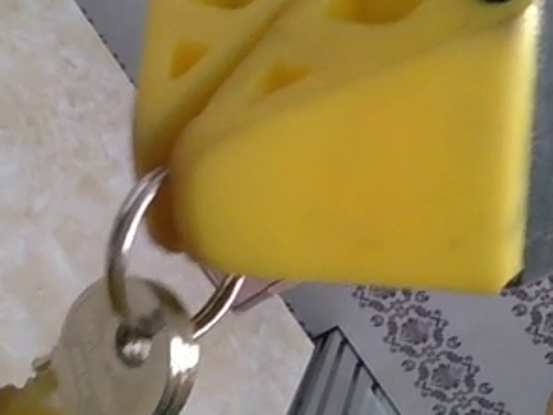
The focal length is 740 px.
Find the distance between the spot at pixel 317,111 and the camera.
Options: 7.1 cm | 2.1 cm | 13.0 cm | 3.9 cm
7.1 cm
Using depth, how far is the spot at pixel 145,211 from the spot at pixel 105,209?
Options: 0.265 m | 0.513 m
0.513 m
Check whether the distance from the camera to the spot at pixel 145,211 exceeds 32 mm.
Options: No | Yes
Yes
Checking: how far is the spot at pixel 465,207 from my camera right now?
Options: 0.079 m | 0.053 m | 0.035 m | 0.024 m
0.079 m
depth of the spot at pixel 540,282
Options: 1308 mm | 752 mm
752 mm
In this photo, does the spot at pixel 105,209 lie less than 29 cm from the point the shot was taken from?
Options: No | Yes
No
